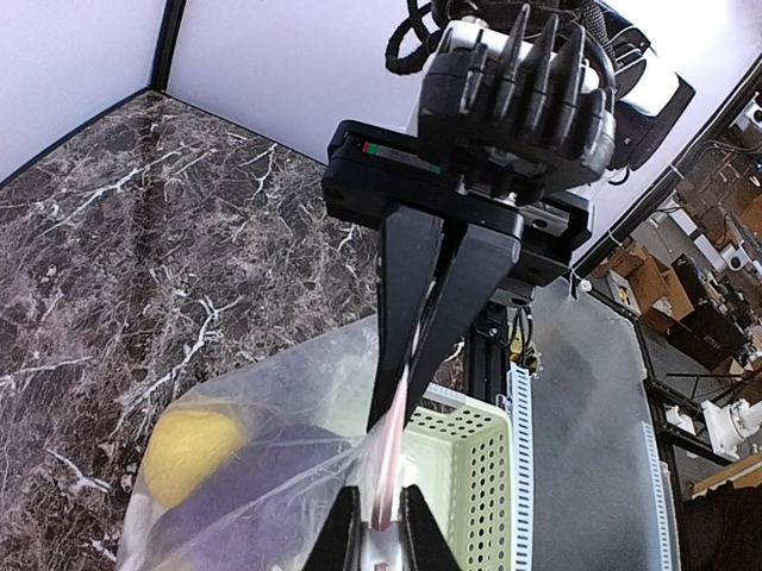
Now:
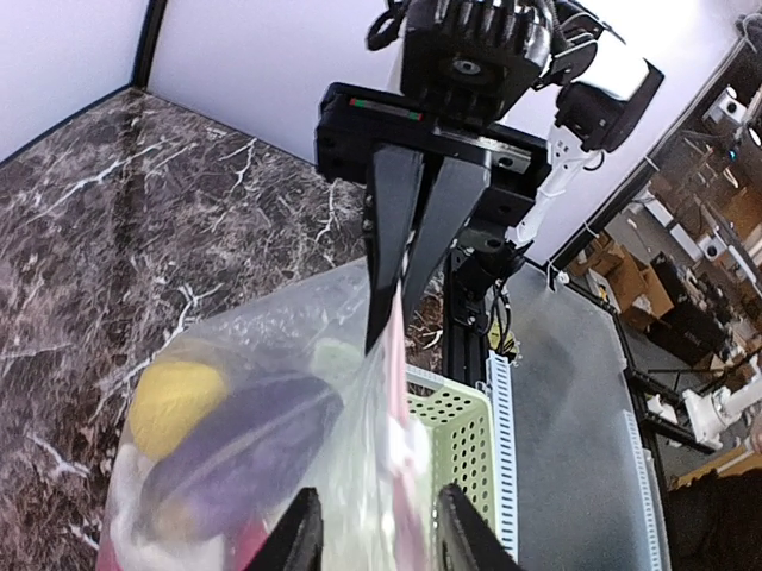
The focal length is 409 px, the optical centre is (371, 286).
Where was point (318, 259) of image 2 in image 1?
[340, 270]
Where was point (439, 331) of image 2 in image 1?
[461, 343]
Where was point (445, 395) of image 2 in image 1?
[466, 413]
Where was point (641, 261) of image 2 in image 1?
[662, 262]
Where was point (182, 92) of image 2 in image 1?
[202, 94]
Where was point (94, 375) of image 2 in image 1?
[114, 389]
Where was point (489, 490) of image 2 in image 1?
[506, 509]
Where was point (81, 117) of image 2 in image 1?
[100, 121]
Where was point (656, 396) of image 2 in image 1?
[675, 407]
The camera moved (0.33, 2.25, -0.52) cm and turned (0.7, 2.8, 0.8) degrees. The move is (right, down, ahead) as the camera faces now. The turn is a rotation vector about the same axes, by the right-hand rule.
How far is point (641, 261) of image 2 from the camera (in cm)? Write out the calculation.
Same point in image 1: (662, 262)
Lens distortion: too large to triangulate
Estimated depth ≈ 317.1 cm
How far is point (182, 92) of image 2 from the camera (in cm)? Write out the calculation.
Same point in image 1: (202, 94)
Lens distortion: too large to triangulate
Estimated depth ≈ 72.4 cm
